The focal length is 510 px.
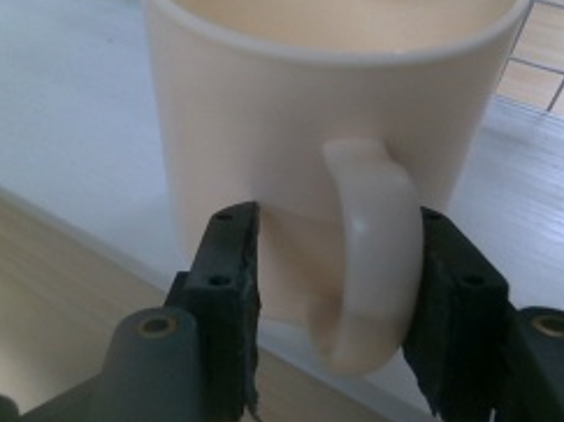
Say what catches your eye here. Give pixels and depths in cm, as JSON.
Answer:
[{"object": "mug", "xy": [335, 84], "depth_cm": 7.8}]

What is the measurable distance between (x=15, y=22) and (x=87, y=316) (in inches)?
7.23

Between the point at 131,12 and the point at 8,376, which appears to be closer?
the point at 8,376

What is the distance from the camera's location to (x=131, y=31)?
26.1 centimetres

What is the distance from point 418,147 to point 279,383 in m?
0.085

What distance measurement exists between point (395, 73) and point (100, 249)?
13.3 centimetres

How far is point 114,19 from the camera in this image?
268 millimetres

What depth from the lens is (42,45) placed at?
9.88 inches

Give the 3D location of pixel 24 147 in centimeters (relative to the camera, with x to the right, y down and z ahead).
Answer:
(-10.3, -2.6, 20.1)

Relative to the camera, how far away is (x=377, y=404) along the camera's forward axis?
5.71 inches

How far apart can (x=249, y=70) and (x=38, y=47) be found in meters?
0.215

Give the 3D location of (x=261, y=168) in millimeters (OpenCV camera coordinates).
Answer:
(-4, -8, 94)

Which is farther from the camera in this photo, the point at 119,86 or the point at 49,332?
the point at 119,86

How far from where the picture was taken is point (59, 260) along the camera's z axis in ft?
0.596

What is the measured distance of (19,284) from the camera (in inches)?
6.88

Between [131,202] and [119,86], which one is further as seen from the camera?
[119,86]

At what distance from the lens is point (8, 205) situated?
7.82 inches

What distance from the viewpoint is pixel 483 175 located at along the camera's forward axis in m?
0.196
